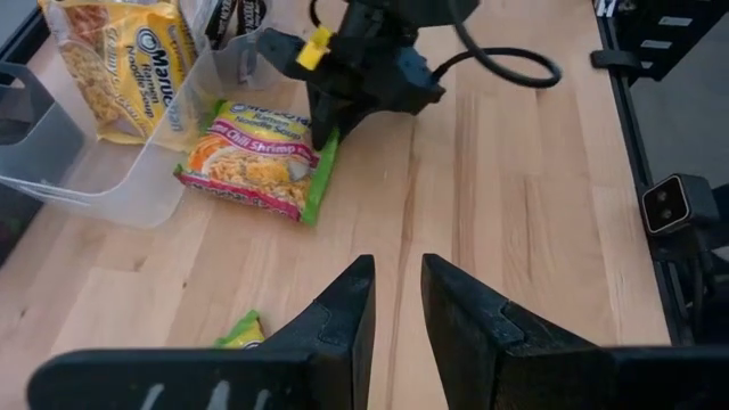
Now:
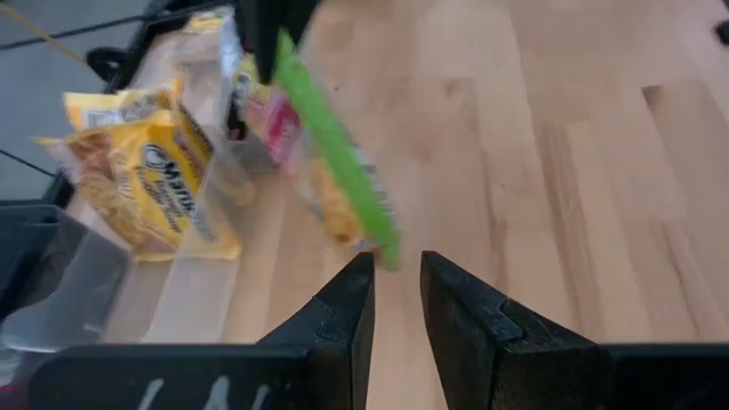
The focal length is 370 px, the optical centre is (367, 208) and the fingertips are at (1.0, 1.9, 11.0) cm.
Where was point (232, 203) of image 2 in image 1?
[202, 107]
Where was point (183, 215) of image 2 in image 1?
[160, 102]
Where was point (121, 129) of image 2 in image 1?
[121, 7]
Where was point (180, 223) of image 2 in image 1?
[155, 109]
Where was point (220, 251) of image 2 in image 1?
[183, 144]
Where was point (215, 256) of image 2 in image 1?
[177, 148]
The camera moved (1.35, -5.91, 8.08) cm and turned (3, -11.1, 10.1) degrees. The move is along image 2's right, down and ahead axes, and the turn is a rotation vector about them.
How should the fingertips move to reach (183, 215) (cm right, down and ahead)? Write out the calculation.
Match in image 1: (160, 102)
Lens distortion: small
Without the rotation = (160, 102) rotated by (-3, 11.1, -10.1) degrees = (235, 159)
Parallax in y = 159 − 215 = -56 px
Pixels from centre = 159 − 208 = -49 px
Depth = (focal length × move down − pixels from centre × move ahead) ÷ parallax = (370 × (-5.91) − (-49) × 8.08) ÷ (-56) = (-2186.7 − (-395.92)) ÷ (-56) = -1790.78 ÷ (-56) = 32.0 cm
Right of the camera = (x − centre x) × depth ÷ focal length = (183 − 367) × 32.0 ÷ 370 = -15.9 cm
Down from the camera = (y − centre y) × depth ÷ focal length = (215 − 208) × 32.0 ÷ 370 = 0.6 cm
From the fingertips = (right, down, depth) − fingertips = (-15.9, 0.6, 32.0) − (1.0, 1.9, 11.0) = (-16.9, -1.3, 21.0) cm
Would the fingertips close on that exact spot? no
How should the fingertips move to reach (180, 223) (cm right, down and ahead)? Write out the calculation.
Match in image 1: (155, 109)
Lens distortion: small
Without the rotation = (155, 109) rotated by (-3, 11.1, -10.1) degrees = (232, 166)
Parallax in y = 166 − 223 = -57 px
Pixels from centre = 166 − 208 = -42 px
Depth = (focal length × move down − pixels from centre × move ahead) ÷ parallax = (370 × (-5.91) − (-42) × 8.08) ÷ (-57) = (-2186.7 − (-339.36)) ÷ (-57) = -1847.34 ÷ (-57) = 32.4 cm
Right of the camera = (x − centre x) × depth ÷ focal length = (180 − 367) × 32.4 ÷ 370 = -16.4 cm
Down from the camera = (y − centre y) × depth ÷ focal length = (223 − 208) × 32.4 ÷ 370 = 1.3 cm
From the fingertips = (right, down, depth) − fingertips = (-16.4, 1.3, 32.4) − (1.0, 1.9, 11.0) = (-17.4, -0.6, 21.4) cm
Would the fingertips close on that exact spot? no
